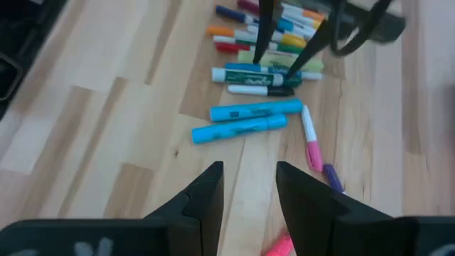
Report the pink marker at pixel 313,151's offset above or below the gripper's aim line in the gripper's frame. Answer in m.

down by 0.07

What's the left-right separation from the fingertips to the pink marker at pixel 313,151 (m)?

right by 0.10

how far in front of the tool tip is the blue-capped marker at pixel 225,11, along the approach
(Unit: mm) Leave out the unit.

275

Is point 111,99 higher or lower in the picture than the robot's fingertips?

Higher

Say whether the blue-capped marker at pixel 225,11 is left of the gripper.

Yes

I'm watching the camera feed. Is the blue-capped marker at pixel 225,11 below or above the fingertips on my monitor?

Above

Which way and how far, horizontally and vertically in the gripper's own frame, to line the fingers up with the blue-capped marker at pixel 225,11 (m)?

left by 0.02 and up by 0.10

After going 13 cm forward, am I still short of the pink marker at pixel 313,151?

Yes

